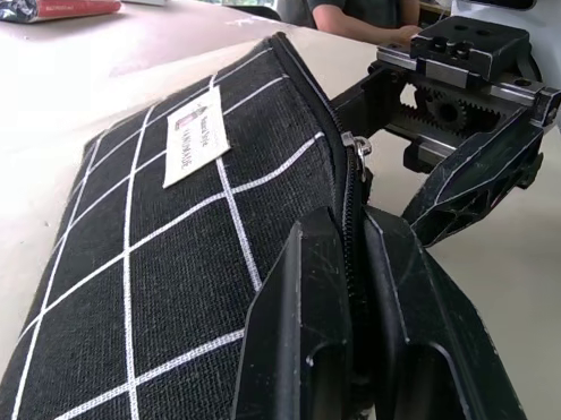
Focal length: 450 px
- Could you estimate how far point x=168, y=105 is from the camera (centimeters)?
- 21cm
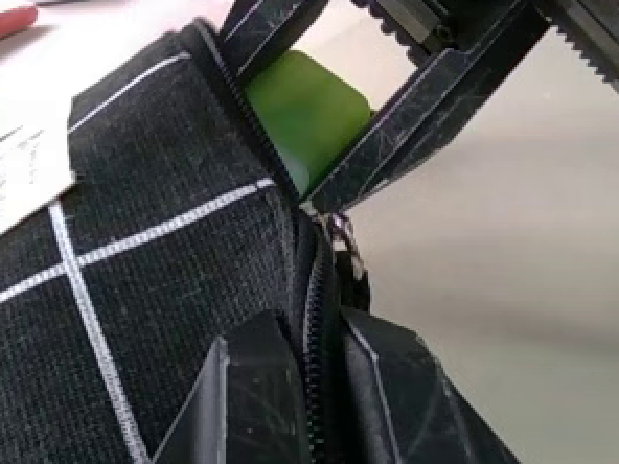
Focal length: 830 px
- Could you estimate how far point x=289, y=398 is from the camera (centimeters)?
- 7cm
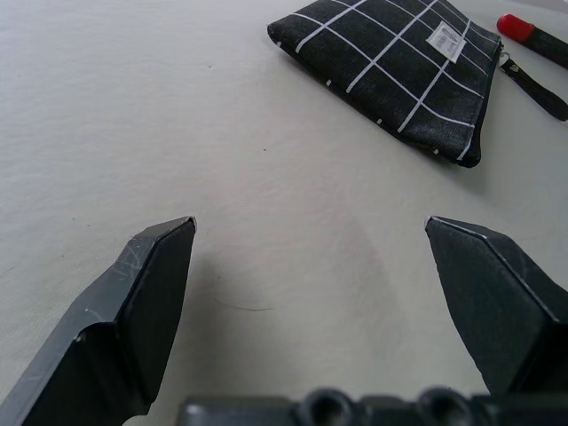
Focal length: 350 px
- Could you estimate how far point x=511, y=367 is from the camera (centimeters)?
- 7cm
